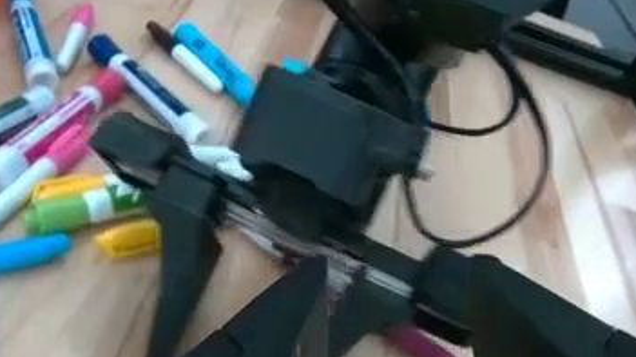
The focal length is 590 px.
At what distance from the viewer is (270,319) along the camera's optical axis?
7.8cm

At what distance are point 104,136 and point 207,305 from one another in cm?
9.7

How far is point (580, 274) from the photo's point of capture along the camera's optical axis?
38.7 centimetres

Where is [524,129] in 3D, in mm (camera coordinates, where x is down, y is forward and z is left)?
(-44, 521, -187)

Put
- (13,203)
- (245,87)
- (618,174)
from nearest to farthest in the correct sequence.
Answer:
(13,203), (245,87), (618,174)

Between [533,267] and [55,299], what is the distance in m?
0.282

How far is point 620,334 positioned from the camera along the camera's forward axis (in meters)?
0.072

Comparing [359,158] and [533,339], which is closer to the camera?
[533,339]

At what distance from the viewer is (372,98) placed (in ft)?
0.811

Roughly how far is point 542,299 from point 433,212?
311mm

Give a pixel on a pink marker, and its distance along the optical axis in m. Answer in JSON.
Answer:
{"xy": [426, 350], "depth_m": 0.293}

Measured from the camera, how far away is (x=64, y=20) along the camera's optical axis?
1.449ft

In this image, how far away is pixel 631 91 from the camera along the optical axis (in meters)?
0.646

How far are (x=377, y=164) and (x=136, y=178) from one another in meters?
0.126

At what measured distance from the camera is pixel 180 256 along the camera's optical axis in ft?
0.778

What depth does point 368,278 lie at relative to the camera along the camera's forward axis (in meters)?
0.233

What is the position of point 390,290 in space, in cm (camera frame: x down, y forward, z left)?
(4.4, 22.8, -2.9)

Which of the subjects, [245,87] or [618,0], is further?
[618,0]
